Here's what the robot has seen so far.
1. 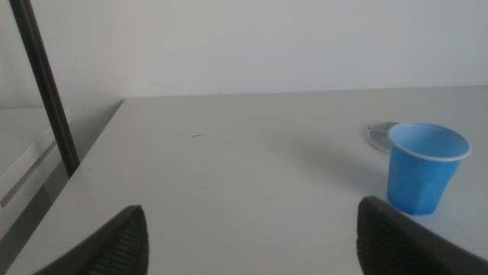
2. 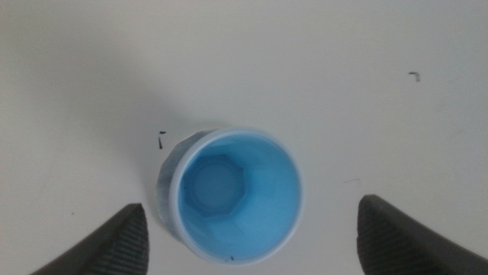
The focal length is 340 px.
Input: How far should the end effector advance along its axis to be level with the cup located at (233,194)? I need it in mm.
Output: About 110 mm
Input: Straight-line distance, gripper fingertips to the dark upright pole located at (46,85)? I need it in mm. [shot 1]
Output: About 375 mm
